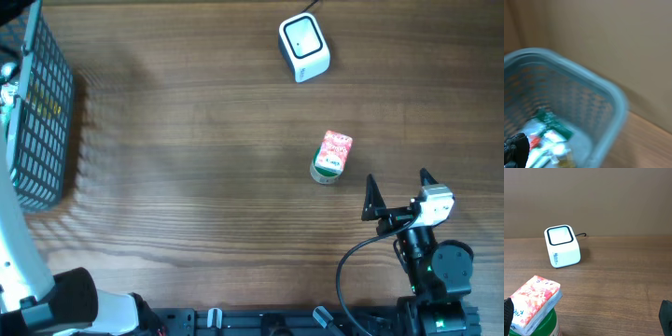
### What forward advance puts the fingertips level with the grey basket at <576, 72>? Measure in m.
For the fingertips to be even with the grey basket at <576, 72>, the arm must advance 0.265 meters.

### The grey basket at <576, 72> sideways from the fingers: how far? Measure in m.
The sideways correction needed to align the end effector with the grey basket at <576, 72> is 0.077 meters to the left.

